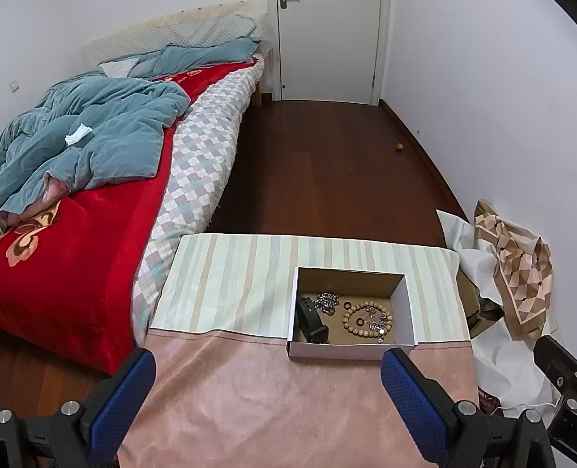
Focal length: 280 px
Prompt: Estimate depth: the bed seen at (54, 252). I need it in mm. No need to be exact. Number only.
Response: 439

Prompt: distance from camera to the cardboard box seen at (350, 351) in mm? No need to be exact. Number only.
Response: 349

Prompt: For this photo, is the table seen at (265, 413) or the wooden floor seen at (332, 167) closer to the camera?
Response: table

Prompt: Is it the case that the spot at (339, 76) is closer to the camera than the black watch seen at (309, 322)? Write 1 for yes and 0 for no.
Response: 0

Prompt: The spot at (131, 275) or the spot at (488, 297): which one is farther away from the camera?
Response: spot at (488, 297)

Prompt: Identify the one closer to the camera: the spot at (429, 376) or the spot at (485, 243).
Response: spot at (429, 376)

